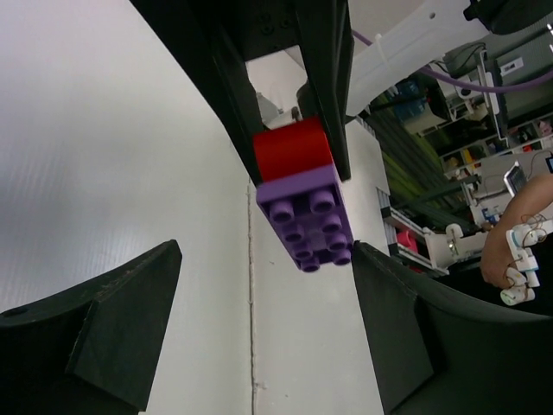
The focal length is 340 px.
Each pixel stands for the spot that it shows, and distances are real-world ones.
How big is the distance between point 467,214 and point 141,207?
3.143 meters

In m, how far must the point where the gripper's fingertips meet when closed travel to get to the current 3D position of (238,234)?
0.334

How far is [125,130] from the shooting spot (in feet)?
1.277

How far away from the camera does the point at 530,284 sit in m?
0.732

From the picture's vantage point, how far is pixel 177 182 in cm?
42.3

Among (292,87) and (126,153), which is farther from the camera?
(292,87)

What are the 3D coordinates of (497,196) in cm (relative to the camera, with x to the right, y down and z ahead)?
(172.8, -8.9, 266.6)

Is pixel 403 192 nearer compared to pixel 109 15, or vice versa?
pixel 109 15

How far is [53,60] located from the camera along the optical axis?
348 mm

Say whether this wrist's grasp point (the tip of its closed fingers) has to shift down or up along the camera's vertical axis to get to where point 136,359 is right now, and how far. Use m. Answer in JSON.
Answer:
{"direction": "down", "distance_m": 0.029}

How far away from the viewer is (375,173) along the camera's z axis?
3.279 ft

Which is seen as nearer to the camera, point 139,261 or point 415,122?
point 139,261

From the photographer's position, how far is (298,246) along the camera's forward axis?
154mm

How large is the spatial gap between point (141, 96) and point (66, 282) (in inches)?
9.56

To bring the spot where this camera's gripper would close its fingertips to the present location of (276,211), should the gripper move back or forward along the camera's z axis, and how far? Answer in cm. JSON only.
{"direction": "back", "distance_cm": 2.0}

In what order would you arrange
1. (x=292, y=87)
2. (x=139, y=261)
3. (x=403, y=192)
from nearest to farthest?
(x=139, y=261)
(x=292, y=87)
(x=403, y=192)

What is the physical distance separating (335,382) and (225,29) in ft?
1.736

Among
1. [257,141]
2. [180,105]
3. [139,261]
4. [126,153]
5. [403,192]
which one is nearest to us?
[139,261]

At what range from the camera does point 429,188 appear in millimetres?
4644

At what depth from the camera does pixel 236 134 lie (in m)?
0.149

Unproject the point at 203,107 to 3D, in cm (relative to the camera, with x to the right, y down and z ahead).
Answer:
(-11.5, -15.1, 50.8)

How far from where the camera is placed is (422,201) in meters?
3.024

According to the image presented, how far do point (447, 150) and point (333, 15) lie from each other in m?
5.881

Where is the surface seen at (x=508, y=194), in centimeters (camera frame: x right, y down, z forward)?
(177.7, -10.7, 260.6)

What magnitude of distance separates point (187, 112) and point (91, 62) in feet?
0.432

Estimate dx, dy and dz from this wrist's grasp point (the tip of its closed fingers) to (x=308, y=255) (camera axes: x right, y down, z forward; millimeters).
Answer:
(20, 4, 10)

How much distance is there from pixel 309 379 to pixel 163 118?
16.41 inches
